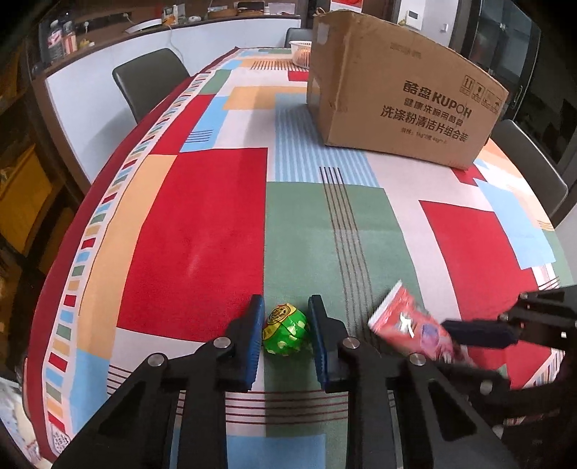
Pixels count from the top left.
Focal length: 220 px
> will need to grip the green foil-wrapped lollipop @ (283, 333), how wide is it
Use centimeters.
2.0 cm
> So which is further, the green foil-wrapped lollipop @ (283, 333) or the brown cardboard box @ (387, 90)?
The brown cardboard box
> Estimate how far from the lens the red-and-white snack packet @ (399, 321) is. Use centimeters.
11.0 cm
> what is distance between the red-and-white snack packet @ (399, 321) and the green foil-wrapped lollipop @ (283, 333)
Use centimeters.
6.7 cm
